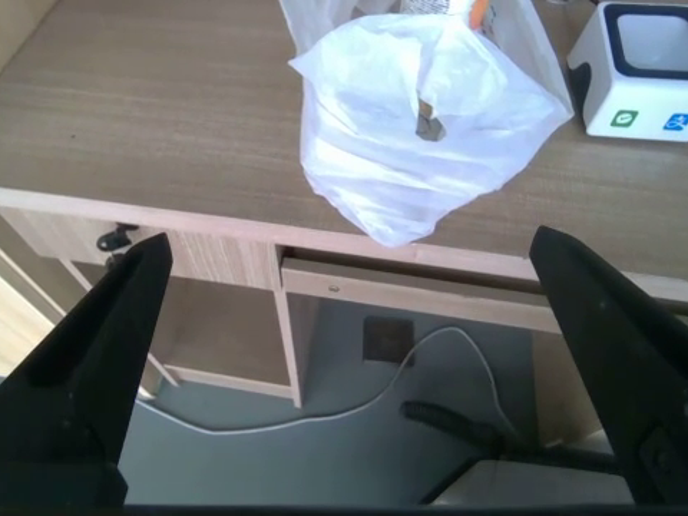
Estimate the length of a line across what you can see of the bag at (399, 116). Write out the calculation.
Real size ≈ 17.4 cm
Opposite edges: (297, 46), (502, 186)
Size in the image = √((502 - 297)² + (186 - 46)²) = 248 px
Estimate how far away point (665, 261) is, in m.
0.352
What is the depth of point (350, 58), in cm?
27.3
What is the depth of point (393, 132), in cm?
28.8
